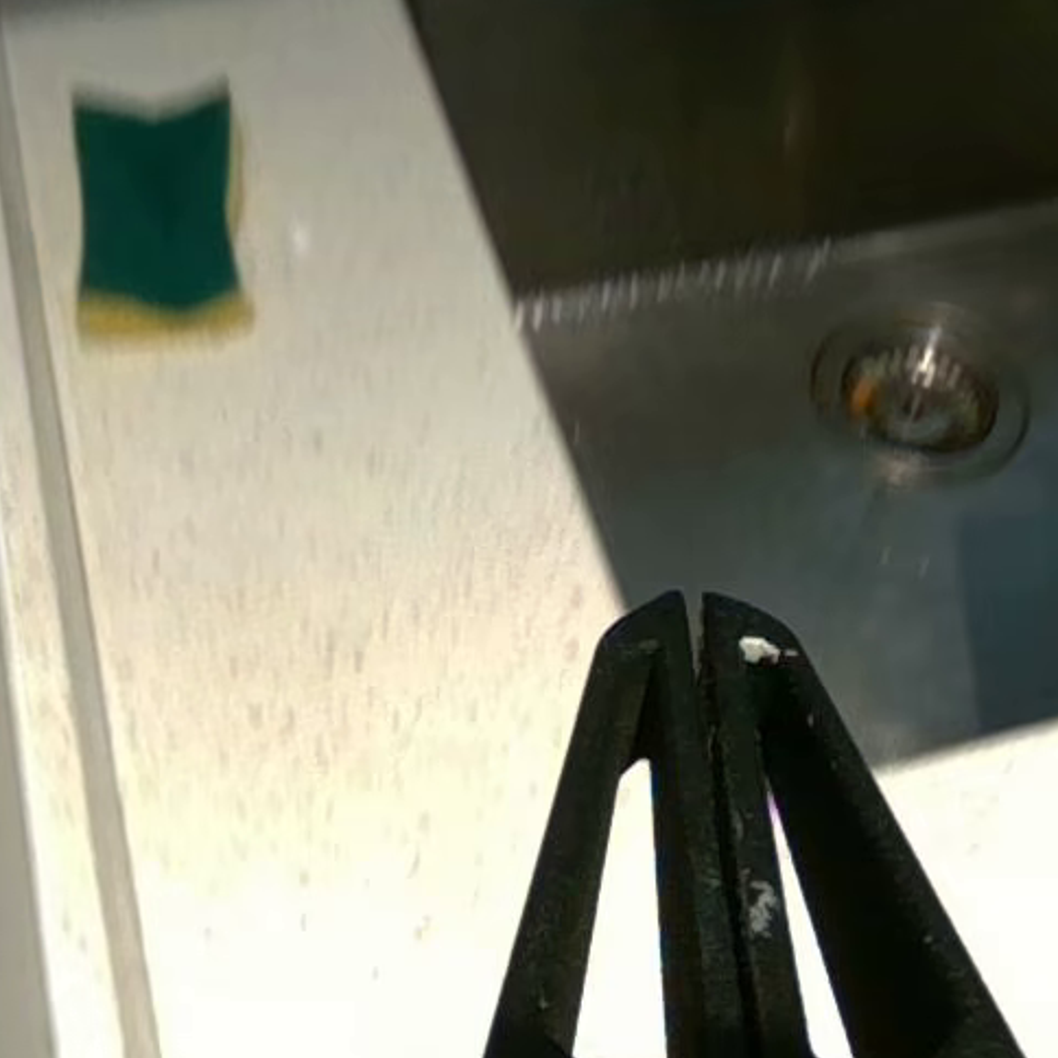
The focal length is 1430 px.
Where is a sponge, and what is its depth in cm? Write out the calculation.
Position in the image: (156, 158)
Edge pixels: (83, 222), (235, 210)
Span in the image = √((235 − 83)² + (222 − 210)²) = 152 px
Actual span ≈ 5.0 cm
Distance from the camera = focal length × actual span / span in the image = 1430 × 5.0 / 152 = 47.0 cm
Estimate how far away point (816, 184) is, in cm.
76.4
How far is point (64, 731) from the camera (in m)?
0.369
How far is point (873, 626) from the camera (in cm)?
69.0
